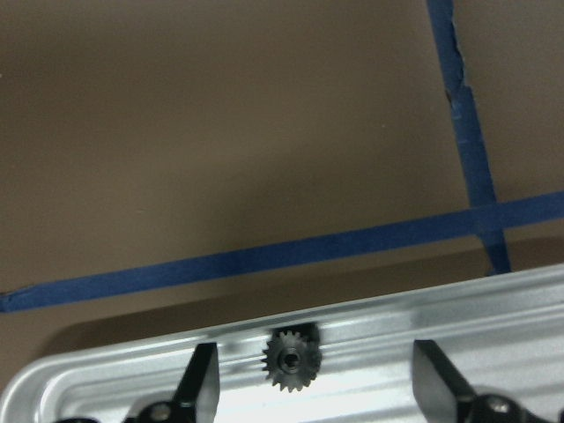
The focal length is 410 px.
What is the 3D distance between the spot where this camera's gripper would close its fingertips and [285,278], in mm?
33

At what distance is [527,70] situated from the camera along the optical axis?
160 millimetres

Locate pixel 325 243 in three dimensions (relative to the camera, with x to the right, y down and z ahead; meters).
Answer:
(0.017, 0.013, 0.163)

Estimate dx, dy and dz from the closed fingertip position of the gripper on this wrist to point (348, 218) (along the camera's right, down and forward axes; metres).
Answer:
(0.014, -0.055, 0.003)

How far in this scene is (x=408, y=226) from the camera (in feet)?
0.526

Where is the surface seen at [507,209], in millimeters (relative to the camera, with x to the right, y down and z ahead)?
(85, -1, 157)

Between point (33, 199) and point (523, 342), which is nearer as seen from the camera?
point (523, 342)

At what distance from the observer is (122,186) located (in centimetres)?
17.4

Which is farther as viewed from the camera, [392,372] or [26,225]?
[26,225]

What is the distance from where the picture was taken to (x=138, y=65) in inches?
7.00

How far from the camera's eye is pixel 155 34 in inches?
7.02

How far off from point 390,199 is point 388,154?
18mm

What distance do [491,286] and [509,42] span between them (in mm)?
96

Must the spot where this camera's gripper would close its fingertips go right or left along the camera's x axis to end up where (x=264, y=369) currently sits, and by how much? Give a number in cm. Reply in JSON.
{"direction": "left", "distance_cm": 1.9}

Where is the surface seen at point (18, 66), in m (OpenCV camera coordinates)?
(-0.120, -0.066, 0.184)

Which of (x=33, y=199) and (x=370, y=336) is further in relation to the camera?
(x=33, y=199)

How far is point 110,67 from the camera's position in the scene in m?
0.179

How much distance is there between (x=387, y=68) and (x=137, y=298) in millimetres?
139

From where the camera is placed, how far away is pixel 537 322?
0.150 metres

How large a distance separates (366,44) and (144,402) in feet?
0.559

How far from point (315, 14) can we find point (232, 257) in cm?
10.7

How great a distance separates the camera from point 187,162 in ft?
0.564

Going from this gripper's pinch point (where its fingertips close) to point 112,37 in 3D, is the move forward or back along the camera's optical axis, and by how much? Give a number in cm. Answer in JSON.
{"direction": "forward", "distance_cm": 2.0}

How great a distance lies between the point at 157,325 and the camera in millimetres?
168
